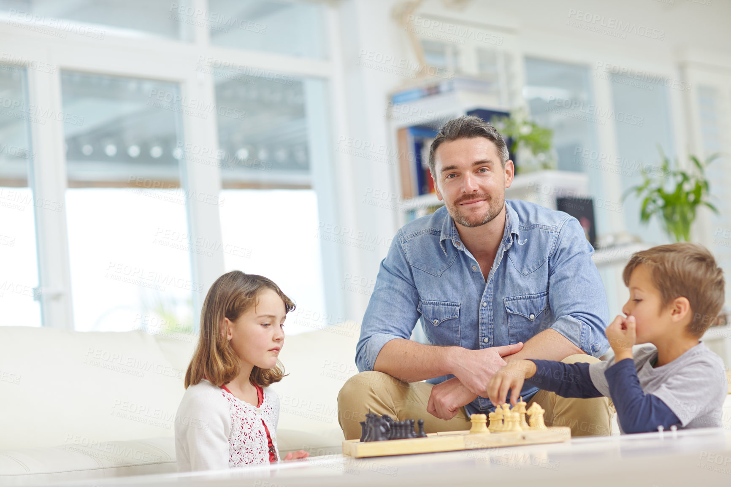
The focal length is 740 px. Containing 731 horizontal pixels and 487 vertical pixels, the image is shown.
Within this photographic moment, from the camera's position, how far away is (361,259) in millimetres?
3816

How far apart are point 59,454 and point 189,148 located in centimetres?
205

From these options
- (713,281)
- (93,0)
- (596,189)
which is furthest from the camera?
(596,189)

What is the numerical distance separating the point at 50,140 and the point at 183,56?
748mm

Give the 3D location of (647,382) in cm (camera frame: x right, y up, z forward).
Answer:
(49, -24, 130)

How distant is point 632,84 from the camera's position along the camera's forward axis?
505cm

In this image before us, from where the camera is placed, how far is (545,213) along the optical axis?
1.85m

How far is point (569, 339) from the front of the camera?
1.60 meters

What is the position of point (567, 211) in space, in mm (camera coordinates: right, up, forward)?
(969, 153, 3555)

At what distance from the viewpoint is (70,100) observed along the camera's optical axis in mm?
3191

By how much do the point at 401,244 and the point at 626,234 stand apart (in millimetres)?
2275

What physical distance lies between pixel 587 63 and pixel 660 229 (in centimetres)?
123

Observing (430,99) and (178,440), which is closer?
(178,440)

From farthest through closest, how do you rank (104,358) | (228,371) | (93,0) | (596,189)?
1. (596,189)
2. (93,0)
3. (104,358)
4. (228,371)

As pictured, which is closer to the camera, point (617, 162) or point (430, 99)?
point (430, 99)

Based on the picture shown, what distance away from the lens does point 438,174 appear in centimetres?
183

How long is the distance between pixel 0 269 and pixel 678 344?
254 cm

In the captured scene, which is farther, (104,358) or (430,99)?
(430,99)

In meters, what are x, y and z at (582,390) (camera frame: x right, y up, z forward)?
(0.41, -0.28, 1.40)

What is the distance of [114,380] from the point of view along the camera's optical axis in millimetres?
2035

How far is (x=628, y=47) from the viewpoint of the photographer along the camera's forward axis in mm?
4926

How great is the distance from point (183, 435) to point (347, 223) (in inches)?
96.7

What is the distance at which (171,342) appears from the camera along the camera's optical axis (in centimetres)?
226
